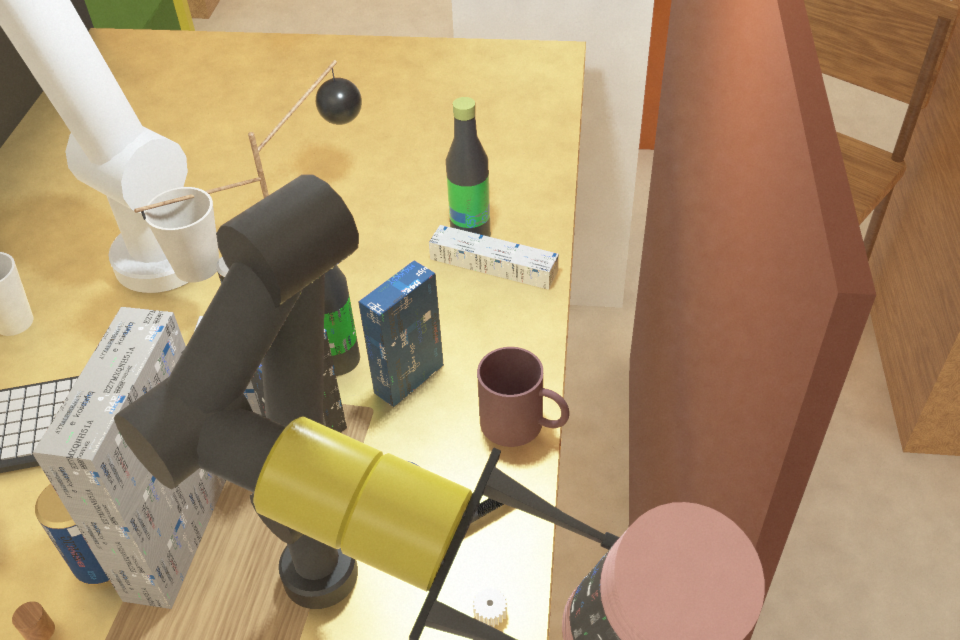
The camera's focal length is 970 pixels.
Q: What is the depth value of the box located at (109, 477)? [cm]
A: 88 centimetres.
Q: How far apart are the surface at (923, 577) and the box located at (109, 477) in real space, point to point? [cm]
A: 175 centimetres.
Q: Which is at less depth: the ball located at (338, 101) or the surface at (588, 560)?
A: The ball located at (338, 101).
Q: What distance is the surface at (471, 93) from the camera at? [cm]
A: 172 centimetres.
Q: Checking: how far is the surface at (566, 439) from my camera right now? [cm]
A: 231 centimetres.
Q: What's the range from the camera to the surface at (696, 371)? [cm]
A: 111 centimetres.
